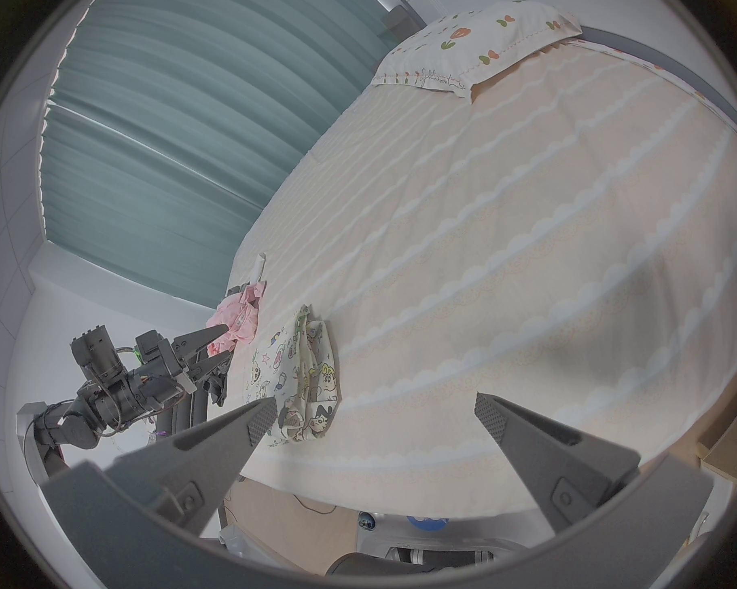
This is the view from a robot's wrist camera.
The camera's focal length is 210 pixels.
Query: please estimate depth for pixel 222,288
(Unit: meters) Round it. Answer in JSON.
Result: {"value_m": 2.13}
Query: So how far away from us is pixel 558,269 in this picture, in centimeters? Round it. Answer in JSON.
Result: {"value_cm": 15}
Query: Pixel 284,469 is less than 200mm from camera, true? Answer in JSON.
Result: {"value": false}
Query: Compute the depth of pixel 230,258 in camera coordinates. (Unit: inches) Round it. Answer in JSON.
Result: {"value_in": 72}
